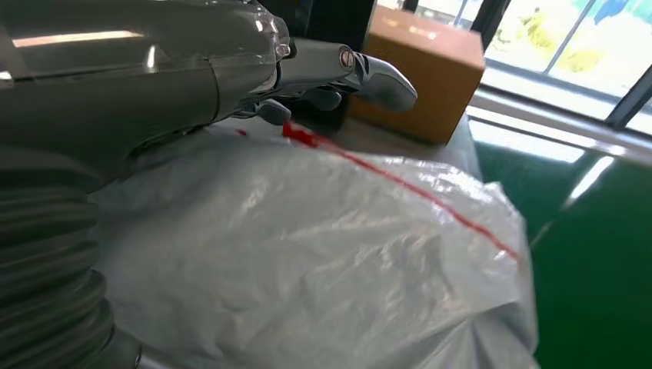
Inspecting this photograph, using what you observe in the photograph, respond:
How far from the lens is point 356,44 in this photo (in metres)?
0.289
